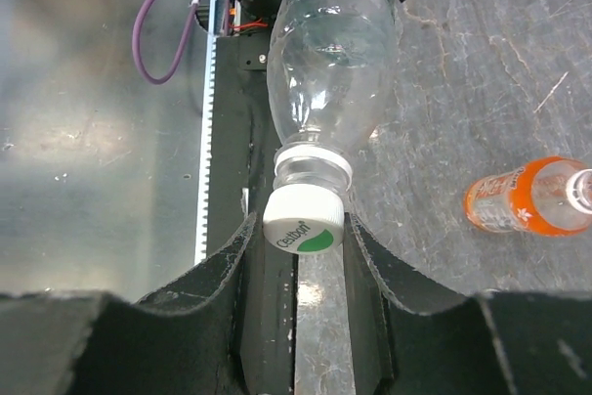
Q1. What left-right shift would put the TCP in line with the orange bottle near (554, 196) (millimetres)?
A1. 179 mm to the right.

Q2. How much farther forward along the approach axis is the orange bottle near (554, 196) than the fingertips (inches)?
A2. 3 in.

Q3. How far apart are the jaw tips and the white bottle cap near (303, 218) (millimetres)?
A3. 19 mm.

